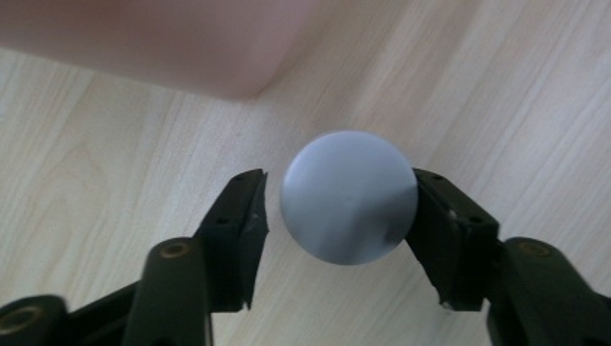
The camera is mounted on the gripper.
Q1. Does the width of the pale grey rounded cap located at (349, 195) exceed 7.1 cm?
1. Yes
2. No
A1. 2.

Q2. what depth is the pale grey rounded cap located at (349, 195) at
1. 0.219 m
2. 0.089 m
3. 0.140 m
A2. 2.

